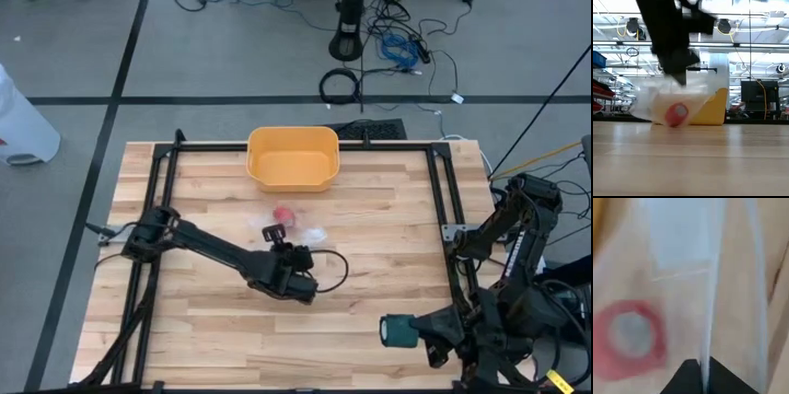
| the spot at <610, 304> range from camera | 10.8 in |
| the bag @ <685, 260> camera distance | 9.6 in |
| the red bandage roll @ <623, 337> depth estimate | 10.2 in |
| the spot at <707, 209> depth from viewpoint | 9.4 in |
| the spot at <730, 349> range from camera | 8.2 in |
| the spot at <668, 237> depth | 10.0 in |
